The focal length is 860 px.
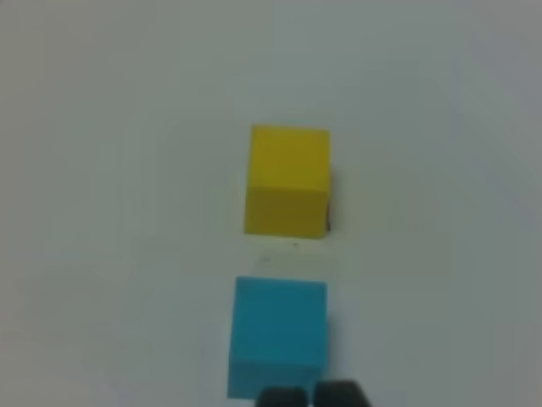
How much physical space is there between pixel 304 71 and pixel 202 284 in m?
0.16

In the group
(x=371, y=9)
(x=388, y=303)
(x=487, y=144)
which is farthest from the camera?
(x=371, y=9)

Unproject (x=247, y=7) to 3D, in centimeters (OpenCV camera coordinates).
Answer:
(-1.5, -12.3, 54.2)

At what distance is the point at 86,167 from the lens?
45.3cm

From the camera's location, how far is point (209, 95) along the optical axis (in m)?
0.49

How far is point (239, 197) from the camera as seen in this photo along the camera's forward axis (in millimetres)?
449

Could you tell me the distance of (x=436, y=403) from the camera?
384 millimetres

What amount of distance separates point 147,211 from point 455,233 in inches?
6.24

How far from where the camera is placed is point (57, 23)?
1.707 feet

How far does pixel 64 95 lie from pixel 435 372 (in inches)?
9.95

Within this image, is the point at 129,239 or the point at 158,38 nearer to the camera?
the point at 129,239

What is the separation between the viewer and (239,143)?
1.547ft

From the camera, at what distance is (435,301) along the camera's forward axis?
417 millimetres

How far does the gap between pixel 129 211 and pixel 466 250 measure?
0.567 ft

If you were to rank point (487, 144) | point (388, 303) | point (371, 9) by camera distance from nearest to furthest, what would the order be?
point (388, 303)
point (487, 144)
point (371, 9)

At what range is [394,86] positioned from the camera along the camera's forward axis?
19.97 inches

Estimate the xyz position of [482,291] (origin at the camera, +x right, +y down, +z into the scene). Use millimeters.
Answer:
(104, 43, 423)

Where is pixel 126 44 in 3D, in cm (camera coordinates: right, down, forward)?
(-8.6, -9.4, 51.3)

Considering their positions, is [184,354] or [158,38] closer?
[184,354]

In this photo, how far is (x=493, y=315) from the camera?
414mm

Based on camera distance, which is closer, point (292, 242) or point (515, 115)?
point (292, 242)

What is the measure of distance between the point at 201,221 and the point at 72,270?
2.68 inches

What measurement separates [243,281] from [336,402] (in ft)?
0.85
